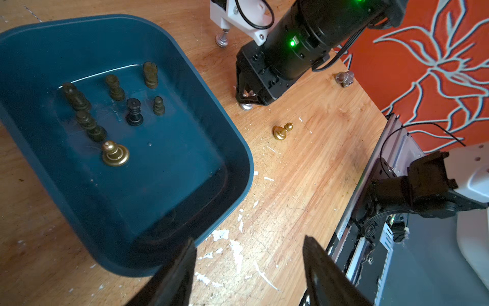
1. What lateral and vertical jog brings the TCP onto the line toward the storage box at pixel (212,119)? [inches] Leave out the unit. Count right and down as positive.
-1.8, -0.7
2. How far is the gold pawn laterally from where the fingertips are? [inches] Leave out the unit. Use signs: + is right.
+2.4
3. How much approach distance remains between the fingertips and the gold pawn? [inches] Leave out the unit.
8.8
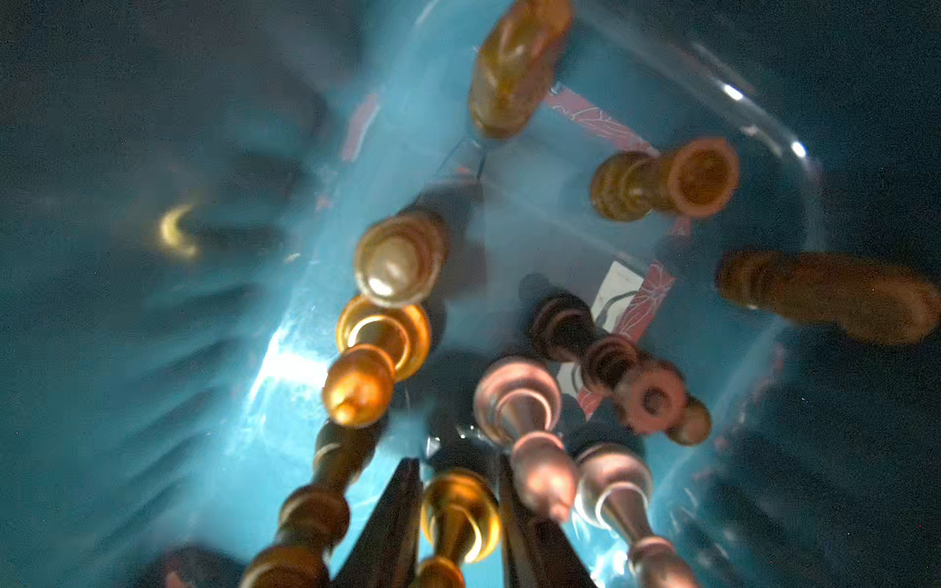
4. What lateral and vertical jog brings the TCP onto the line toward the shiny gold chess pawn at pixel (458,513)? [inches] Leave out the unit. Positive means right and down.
+0.0, +0.4
